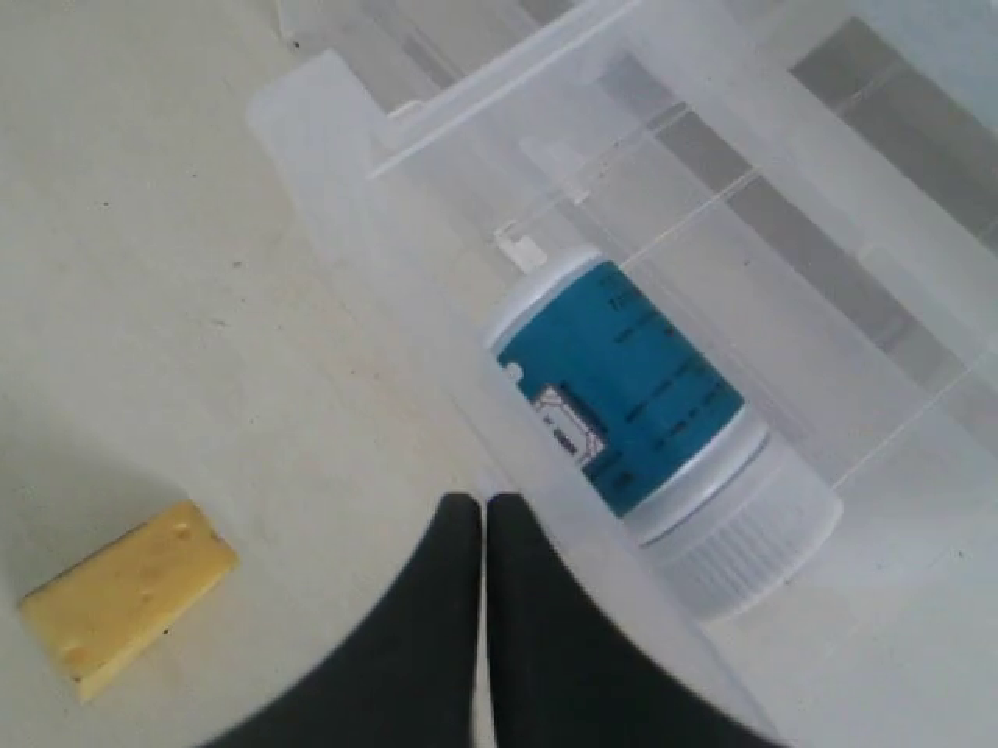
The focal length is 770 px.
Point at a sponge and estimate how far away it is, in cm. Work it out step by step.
Position in the image: (117, 592)
Endpoints: (101, 548), (164, 634)
Span in the image = √((164 - 101)² + (634 - 548)²) = 107 px
Physical span ≈ 3.9 cm
Depth = focal length · physical span / span in the image = 770 · 3.9 / 107 = 28.1 cm
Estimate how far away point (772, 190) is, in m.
0.390
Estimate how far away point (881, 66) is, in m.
0.426
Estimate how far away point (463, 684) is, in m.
0.070
